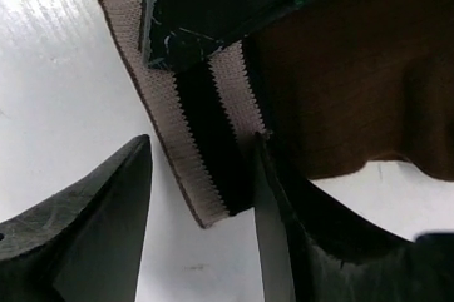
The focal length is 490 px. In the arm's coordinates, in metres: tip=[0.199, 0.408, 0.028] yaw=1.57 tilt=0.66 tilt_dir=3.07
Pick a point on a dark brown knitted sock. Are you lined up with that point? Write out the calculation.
Dark brown knitted sock: pixel (434, 65)
Going straight down, the gripper lands at: (199, 141)
Gap right in the picture ≈ 0.074 m
Gap up in the picture ≈ 0.023 m
Picture right, in the arm's axes = (cos(yaw), sin(yaw)) = (cos(1.57), sin(1.57)) = (0.001, 1.000)
Picture up, in the arm's axes = (-sin(yaw), cos(yaw)) = (-1.000, 0.001)
Move = gap right × picture right + gap up × picture up = 0.074 × (0.001, 1.000) + 0.023 × (-1.000, 0.001) = (-0.023, 0.074) m
New position = tip + move = (0.199, 0.408) + (-0.023, 0.074) = (0.176, 0.482) m
Distance to move = √((-0.023)² + 0.074²) = 0.077 m
Lined up (within 0.02 m)? 0.077 ≥ 0.02, so no
